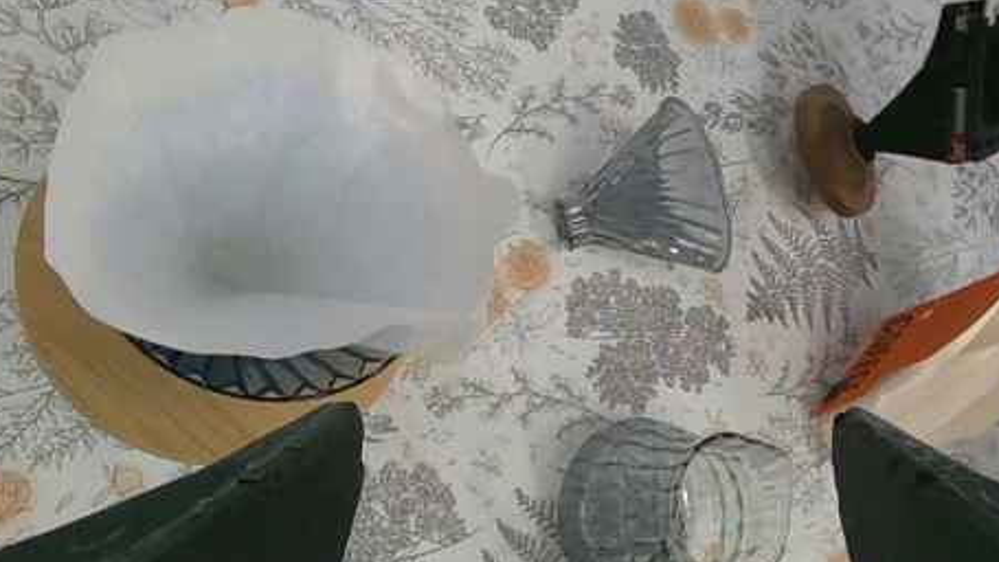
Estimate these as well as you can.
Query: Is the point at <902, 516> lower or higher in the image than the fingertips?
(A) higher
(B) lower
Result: B
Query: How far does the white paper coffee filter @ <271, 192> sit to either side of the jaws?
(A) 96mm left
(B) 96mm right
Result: A
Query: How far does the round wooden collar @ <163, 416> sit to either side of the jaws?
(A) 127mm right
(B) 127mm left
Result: B
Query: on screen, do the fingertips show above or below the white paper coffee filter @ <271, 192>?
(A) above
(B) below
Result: B
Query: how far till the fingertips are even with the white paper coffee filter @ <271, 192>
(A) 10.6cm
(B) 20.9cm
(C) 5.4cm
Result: A
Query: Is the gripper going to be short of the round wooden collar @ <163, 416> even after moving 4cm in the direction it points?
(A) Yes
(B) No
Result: A
